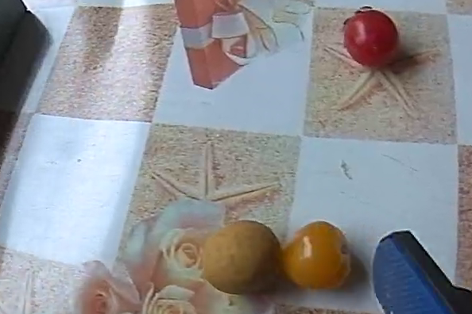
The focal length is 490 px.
Q1. If this photo were rotated 90 degrees clockwise, would the red tomato located at [370, 35] be below or above the tan round fruit located at [242, 253]?
A1. below

Q2. Rotate this picture by 180°. Which side is the tan round fruit located at [242, 253] on relative to the red tomato located at [370, 35], left or right?
A2. right

